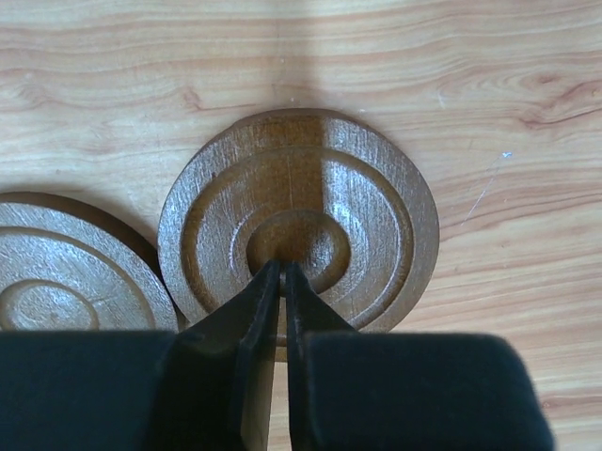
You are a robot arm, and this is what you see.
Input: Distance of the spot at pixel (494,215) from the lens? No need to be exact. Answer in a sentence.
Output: The spot at pixel (494,215) is at a depth of 0.15m.
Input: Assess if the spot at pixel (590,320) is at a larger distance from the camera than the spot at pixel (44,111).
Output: Yes.
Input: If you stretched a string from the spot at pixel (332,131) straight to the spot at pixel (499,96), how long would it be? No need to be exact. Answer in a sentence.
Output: The Euclidean distance from the spot at pixel (332,131) to the spot at pixel (499,96) measures 0.06m.
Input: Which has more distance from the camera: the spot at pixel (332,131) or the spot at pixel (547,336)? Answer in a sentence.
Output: Given the spot at pixel (547,336) and the spot at pixel (332,131), the farther one from the lens is the spot at pixel (547,336).
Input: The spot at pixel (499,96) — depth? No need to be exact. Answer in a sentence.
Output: In camera coordinates, the spot at pixel (499,96) has a depth of 0.13m.
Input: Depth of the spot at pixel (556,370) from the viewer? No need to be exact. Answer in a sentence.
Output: The z-distance from the camera to the spot at pixel (556,370) is 0.19m.
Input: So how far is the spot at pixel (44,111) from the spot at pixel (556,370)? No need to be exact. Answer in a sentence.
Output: The spot at pixel (44,111) and the spot at pixel (556,370) sit about 0.26m from each other.
